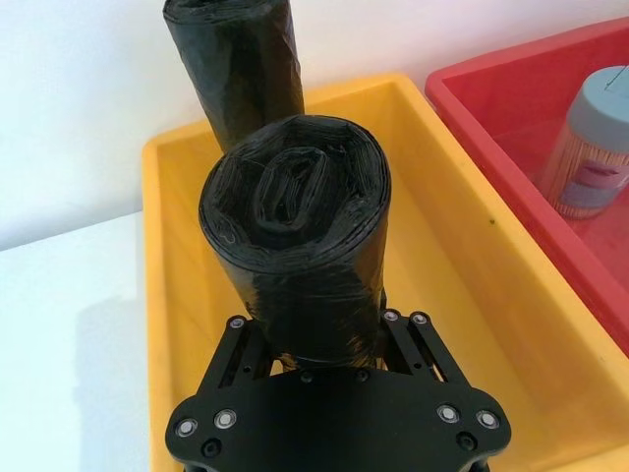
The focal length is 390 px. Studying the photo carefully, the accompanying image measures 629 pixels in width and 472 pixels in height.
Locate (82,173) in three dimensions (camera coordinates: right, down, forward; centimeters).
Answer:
(-16.7, -4.6, 27.7)

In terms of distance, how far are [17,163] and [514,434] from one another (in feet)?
1.113

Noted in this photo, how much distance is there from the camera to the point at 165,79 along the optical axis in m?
0.238

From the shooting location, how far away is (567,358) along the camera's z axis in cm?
15.8

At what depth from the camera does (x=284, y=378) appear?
0.116 meters

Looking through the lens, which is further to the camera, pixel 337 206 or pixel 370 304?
pixel 370 304

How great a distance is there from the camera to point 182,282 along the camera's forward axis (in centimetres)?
20.6

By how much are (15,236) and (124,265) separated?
0.103m

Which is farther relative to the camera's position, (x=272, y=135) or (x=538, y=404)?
(x=538, y=404)

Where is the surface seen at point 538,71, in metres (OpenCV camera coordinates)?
(0.147, -0.108, 0.250)

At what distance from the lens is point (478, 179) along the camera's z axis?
19.4 centimetres

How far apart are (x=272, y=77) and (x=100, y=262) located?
212 mm

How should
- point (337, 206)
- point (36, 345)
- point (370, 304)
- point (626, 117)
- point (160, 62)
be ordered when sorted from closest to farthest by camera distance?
point (337, 206), point (370, 304), point (626, 117), point (160, 62), point (36, 345)

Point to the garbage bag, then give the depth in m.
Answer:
(294, 236), 0.087 m

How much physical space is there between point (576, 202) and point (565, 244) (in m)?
0.092

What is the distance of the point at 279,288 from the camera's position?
0.292ft

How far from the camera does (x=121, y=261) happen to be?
28.4 cm

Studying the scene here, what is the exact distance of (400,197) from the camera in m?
0.288
